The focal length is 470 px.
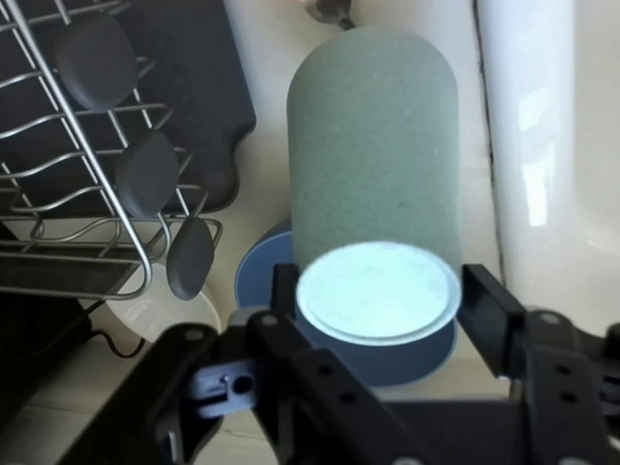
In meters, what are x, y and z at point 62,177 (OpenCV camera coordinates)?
(-0.208, -0.046, 0.390)

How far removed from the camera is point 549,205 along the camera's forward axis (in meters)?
0.327

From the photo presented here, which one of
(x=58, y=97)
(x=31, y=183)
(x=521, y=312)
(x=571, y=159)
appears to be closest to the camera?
(x=521, y=312)

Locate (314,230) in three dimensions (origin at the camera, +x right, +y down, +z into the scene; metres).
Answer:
(0.001, -0.001, 0.157)

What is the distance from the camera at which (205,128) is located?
336 mm

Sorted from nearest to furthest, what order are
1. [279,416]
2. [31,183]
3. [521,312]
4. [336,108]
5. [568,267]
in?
1. [279,416]
2. [521,312]
3. [336,108]
4. [568,267]
5. [31,183]

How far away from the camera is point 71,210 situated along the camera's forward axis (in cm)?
41.0

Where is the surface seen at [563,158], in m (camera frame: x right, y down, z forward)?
(0.159, -0.047, 0.305)

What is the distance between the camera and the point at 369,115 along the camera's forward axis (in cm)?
16.3

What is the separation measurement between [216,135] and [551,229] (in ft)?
0.806

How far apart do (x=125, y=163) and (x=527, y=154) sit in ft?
0.798

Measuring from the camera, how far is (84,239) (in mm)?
422

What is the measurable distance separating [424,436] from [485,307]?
6.9 centimetres

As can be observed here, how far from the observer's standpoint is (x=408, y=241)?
5.73 inches

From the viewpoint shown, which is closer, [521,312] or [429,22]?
[521,312]

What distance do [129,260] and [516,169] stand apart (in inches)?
11.19

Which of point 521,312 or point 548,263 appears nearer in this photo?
point 521,312

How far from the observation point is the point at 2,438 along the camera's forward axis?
1.775ft

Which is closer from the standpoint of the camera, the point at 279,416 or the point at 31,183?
the point at 279,416

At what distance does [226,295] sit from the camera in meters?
0.483

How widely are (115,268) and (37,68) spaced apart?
5.96 inches

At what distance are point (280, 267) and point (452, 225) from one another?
58mm

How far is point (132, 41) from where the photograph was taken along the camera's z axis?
0.996ft
